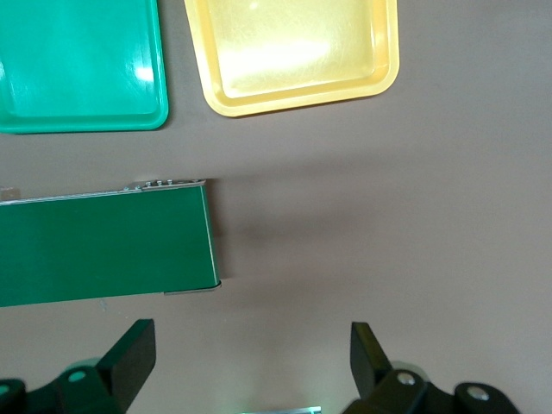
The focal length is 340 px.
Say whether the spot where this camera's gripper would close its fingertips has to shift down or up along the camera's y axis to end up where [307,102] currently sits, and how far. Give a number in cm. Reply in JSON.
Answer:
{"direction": "up", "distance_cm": 20.7}

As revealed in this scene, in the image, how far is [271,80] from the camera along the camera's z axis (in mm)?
469

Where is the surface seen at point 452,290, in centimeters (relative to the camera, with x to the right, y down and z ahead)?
(30.2, 14.2, 57.6)

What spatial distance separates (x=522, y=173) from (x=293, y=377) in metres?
0.522

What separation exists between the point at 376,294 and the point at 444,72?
0.363m

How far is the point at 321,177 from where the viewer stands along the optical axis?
1.678ft

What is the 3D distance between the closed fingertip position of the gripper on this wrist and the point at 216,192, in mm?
369

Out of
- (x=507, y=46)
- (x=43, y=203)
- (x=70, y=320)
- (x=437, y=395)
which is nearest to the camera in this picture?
(x=437, y=395)

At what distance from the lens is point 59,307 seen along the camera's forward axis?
0.562m

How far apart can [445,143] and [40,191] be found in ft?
2.034

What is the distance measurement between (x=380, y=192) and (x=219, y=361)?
0.413 meters

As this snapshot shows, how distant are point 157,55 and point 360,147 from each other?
31.1 centimetres

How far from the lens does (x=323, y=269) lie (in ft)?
1.826

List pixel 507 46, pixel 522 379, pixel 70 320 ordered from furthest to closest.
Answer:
pixel 522 379
pixel 70 320
pixel 507 46

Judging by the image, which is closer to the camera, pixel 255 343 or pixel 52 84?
pixel 52 84

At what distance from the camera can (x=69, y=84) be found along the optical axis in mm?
463

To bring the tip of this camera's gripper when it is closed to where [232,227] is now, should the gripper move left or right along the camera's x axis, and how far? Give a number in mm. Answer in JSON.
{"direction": "left", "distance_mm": 62}

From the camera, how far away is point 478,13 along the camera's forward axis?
17.85 inches

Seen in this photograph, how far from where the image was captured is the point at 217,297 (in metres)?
0.565

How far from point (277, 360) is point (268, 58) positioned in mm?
507

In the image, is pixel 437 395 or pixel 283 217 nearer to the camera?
pixel 437 395

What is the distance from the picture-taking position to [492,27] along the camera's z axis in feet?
1.506

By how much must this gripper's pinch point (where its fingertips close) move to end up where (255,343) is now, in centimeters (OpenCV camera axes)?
(-2.9, 18.2, 43.1)

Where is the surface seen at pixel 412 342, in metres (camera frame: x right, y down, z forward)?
(0.245, 0.245, 0.605)

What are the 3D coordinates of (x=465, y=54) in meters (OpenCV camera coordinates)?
(0.265, -0.218, 0.468)

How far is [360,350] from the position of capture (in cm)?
13.0
